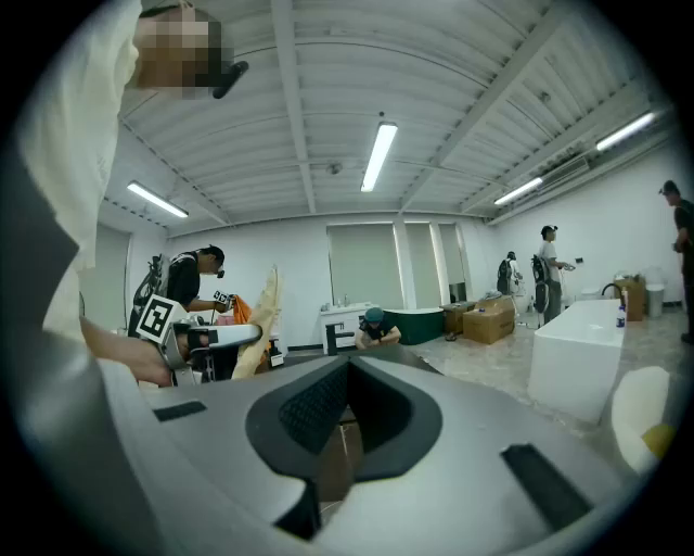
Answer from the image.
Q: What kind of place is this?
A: a large white-walled indoor room
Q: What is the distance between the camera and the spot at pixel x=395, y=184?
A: about 2.82 m
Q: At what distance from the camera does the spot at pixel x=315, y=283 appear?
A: about 3.38 m
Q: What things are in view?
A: people, cardboard boxes, bathtubs, backpacks, ceiling lights, a black-and-white marker
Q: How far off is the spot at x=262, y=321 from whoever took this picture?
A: about 0.25 m
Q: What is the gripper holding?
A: nothing
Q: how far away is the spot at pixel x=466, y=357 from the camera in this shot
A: about 1.83 m
